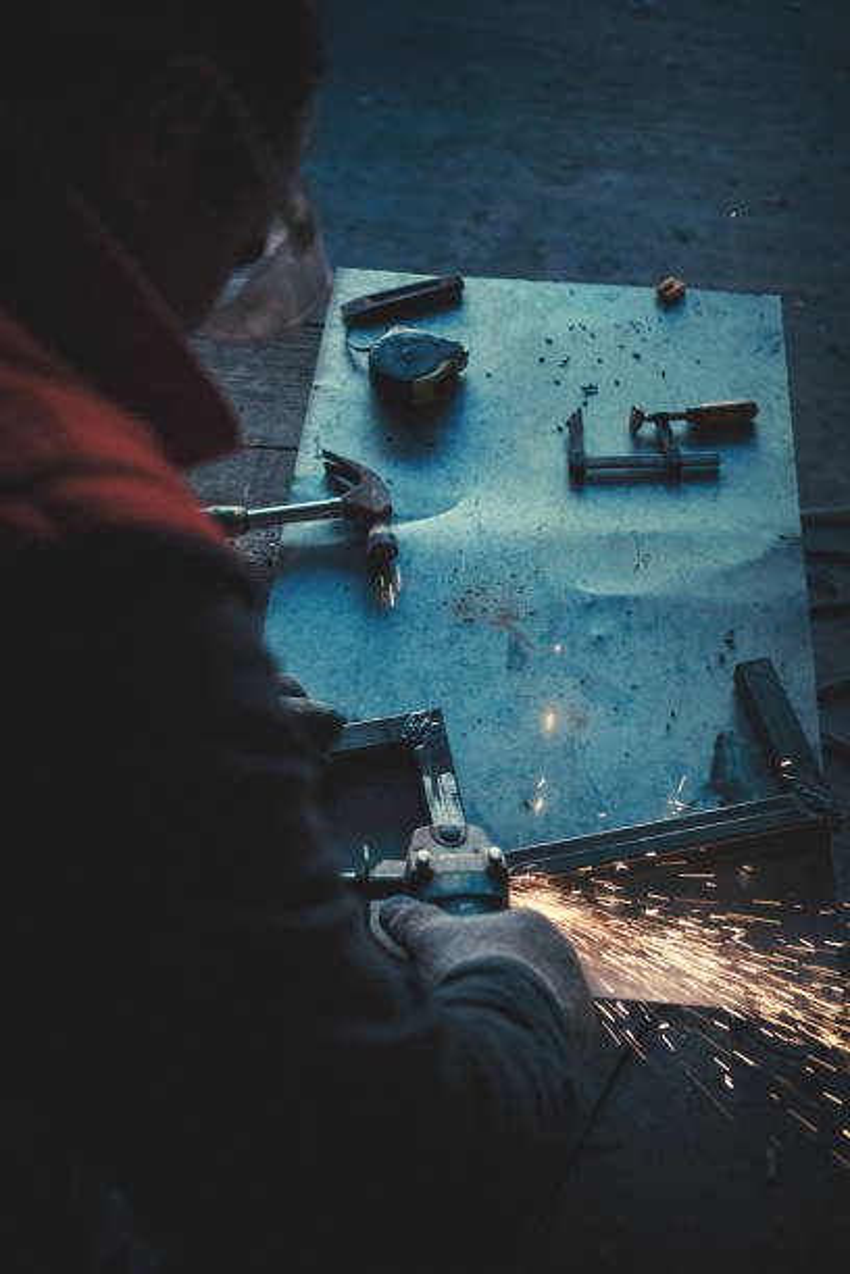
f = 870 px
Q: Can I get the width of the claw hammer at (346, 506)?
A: Roughly 12.1 cm.
